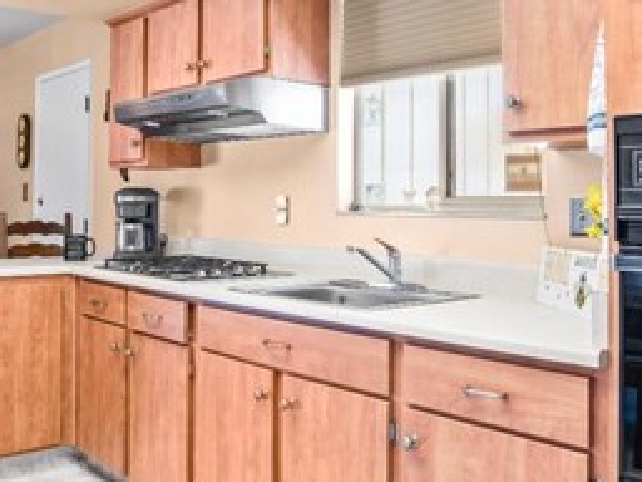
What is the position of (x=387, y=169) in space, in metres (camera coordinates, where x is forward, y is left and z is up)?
(3.01, -0.25, 0.29)

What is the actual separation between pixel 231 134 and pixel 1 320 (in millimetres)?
1286

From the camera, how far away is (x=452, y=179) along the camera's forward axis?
2793 mm

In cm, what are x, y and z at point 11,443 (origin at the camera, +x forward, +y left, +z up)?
(317, 134, -87)

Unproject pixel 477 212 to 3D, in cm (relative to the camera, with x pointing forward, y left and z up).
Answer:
(264, -53, 10)

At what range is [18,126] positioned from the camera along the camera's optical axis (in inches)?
216

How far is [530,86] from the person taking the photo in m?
2.09

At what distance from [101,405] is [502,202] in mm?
1807

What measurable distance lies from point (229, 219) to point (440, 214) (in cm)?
121

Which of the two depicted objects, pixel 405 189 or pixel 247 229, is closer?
pixel 405 189

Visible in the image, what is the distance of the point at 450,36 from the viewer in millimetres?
2679

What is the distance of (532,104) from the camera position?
2.08 meters

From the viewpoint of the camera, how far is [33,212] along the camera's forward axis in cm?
535

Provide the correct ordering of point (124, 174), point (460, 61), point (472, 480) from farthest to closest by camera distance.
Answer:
point (124, 174) > point (460, 61) > point (472, 480)

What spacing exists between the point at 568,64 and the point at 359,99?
1.17 metres

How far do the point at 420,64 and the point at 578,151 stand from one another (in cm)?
70

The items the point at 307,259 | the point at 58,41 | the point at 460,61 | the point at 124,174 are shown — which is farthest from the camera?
the point at 58,41

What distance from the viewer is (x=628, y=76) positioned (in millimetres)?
1535

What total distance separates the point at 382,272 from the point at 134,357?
102cm

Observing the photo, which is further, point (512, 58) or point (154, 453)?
point (154, 453)

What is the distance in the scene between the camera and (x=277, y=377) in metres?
2.31

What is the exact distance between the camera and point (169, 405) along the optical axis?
2730mm

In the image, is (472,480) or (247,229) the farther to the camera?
(247,229)
